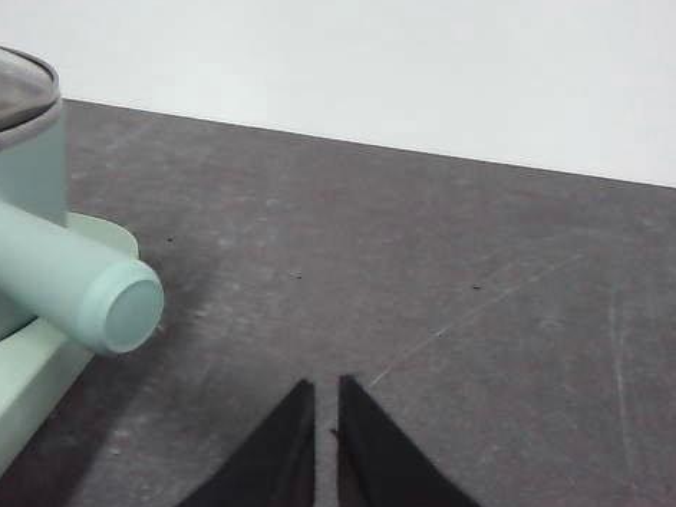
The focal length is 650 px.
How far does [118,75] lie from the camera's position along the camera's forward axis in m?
0.738

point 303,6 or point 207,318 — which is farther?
point 303,6

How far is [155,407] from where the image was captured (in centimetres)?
32.4

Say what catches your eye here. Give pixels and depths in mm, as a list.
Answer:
- worktop [543,306]: 461 mm

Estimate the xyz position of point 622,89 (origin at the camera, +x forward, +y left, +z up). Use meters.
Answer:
(0.684, -0.297, 0.171)

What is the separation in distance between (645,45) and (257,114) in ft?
1.356

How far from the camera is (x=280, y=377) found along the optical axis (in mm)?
356

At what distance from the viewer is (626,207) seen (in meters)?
0.659

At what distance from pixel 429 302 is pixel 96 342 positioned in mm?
284

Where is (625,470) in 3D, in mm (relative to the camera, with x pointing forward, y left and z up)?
(327, -142, -107)

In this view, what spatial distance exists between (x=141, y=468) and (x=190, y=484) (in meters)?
0.024

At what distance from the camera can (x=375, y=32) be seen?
68.5 centimetres

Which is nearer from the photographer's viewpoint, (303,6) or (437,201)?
(437,201)

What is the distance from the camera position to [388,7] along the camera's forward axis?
672 mm

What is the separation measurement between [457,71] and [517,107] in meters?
0.077

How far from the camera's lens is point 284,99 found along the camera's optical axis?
730 mm

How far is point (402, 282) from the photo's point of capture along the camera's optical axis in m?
0.466

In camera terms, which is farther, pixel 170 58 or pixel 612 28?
pixel 170 58
